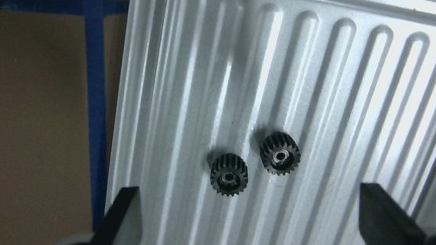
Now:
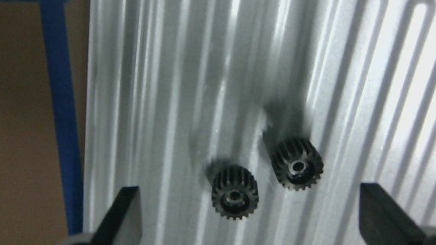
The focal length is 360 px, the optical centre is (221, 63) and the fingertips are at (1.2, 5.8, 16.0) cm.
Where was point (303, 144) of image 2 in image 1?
[285, 138]
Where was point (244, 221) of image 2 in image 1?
[235, 199]
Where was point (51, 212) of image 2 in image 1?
[79, 184]
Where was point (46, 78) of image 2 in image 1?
[85, 75]
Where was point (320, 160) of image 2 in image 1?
[298, 151]
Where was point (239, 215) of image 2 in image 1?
[231, 192]
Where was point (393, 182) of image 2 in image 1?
[356, 174]
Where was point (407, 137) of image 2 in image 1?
[369, 137]
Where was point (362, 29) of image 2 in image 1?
[335, 51]
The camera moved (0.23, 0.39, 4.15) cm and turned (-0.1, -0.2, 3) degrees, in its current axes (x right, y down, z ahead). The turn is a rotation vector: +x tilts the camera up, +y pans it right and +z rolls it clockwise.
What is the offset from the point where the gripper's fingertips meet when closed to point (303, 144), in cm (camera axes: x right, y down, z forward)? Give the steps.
In image 1: (285, 138)
Lens distortion: small
Corrected for the turn = (285, 138) rotated by (0.1, 0.2, -3) degrees = (290, 134)
Shift in x = 290 - 303 = -13 px
Pixels from centre = 290 - 221 = 69 px
Depth = (focal length * move right - pixels from centre * move ahead) / shift = (360 * 0.23 - 69 * 4.15) / (-13) = (82.8 - 286.35) / (-13) = -203.55 / (-13) = 15.7 cm
Right of the camera = (x - centre x) * depth / focal length = (303 - 221) * 15.7 / 360 = 3.6 cm
Down from the camera = (y - centre y) * depth / focal length = (144 - 63) * 15.7 / 360 = 3.5 cm
Offset = (right, down, depth) - fingertips = (3.6, 3.5, 15.7) - (1.2, 5.8, 16.0) = (2.4, -2.3, -0.3) cm
Is that point where the fingertips would close? no
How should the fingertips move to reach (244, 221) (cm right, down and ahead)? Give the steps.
In image 1: (235, 199)
Lens distortion: small
Corrected for the turn = (235, 199) rotated by (0.1, 0.2, -3) degrees = (243, 197)
Shift in y = 197 - 221 = -24 px
Pixels from centre = 197 - 63 = 134 px
Depth = (focal length * move down - pixels from centre * move ahead) / shift = (360 * 0.39 - 134 * 4.15) / (-24) = (140.4 - 556.1) / (-24) = -415.7 / (-24) = 17.3 cm
Right of the camera = (x - centre x) * depth / focal length = (244 - 221) * 17.3 / 360 = 1.1 cm
Down from the camera = (y - centre y) * depth / focal length = (221 - 63) * 17.3 / 360 = 7.6 cm
Offset = (right, down, depth) - fingertips = (1.1, 7.6, 17.3) - (1.2, 5.8, 16.0) = (-0.1, 1.8, 1.3) cm
Is that point where the fingertips would close? no
